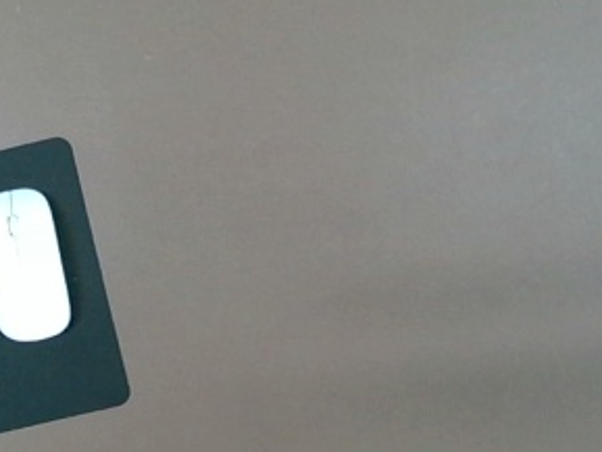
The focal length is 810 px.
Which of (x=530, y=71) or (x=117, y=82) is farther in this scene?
(x=530, y=71)

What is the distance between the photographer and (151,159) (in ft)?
1.972

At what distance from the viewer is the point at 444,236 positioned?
24.89 inches

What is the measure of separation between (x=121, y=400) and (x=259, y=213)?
0.176m

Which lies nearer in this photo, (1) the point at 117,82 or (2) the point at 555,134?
(1) the point at 117,82

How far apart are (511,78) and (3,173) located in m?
0.389

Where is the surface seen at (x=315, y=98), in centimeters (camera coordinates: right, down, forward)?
(0.9, -9.5, 61.9)

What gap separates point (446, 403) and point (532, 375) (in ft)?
0.226

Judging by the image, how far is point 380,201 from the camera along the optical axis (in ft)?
2.052

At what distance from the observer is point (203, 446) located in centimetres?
60.5

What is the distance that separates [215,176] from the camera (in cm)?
60.8

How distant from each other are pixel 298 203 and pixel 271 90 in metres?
0.087

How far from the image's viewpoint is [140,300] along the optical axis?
59.9 cm

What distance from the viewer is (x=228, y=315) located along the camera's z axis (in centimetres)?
60.8

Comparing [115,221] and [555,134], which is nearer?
[115,221]

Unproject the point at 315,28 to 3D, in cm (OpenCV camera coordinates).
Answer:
(0.9, -14.8, 62.0)

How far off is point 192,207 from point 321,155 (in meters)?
0.105

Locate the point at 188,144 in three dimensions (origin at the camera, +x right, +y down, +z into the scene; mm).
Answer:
(-85, -61, 605)

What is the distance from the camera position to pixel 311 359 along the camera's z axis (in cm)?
61.7

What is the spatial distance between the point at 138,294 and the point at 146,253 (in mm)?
32

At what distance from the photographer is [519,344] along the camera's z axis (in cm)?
64.0
